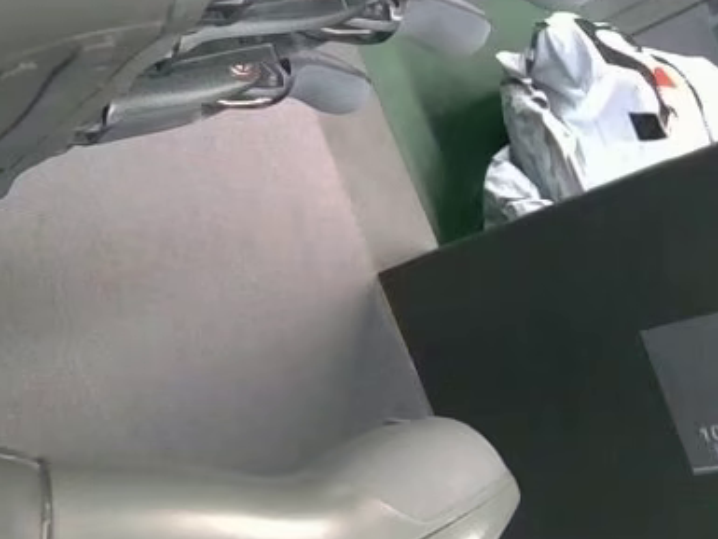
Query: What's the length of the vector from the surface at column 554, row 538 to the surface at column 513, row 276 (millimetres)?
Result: 102 mm
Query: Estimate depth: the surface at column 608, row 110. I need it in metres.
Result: 0.431 m
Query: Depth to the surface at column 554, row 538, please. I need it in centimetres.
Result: 30.2 cm
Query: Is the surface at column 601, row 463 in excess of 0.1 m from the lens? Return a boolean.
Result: true
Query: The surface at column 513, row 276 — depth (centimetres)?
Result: 28.5 cm
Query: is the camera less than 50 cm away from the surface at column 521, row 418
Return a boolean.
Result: true
